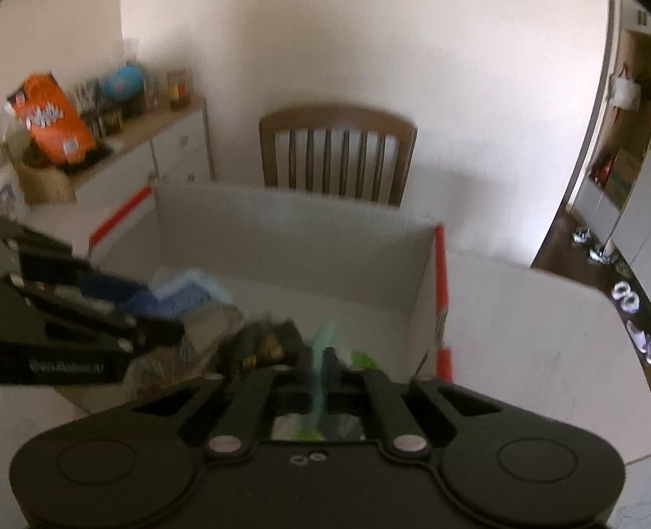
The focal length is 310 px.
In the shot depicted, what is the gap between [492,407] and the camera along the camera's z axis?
6.7 cm

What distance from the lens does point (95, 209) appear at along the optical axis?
0.442 meters

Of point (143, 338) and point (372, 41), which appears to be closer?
point (143, 338)

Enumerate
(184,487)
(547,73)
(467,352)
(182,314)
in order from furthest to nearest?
(547,73), (467,352), (182,314), (184,487)

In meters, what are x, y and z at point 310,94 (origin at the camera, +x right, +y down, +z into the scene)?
(-0.043, -0.525, 0.867)

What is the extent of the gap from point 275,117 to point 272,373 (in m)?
0.853

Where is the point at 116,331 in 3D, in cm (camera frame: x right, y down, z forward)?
(-9.3, 2.9, 11.5)

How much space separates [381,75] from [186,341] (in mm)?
898

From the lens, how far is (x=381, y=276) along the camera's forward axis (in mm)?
284

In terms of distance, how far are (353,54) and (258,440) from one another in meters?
0.967

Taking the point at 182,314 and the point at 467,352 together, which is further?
the point at 467,352

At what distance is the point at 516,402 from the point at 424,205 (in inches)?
35.55

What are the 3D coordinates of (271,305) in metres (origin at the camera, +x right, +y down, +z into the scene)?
(-0.053, 0.040, 0.303)

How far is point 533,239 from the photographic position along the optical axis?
1.034 m

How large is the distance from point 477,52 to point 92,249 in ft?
3.263

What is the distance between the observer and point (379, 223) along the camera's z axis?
25.0 cm

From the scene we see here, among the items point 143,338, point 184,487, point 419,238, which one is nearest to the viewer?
point 184,487

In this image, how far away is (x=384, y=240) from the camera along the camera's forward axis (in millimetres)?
259

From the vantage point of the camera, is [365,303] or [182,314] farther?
[365,303]

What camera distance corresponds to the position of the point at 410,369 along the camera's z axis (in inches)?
8.98

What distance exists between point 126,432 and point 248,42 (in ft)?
3.406

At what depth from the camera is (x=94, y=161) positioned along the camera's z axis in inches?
20.26

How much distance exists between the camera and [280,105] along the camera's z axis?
902mm
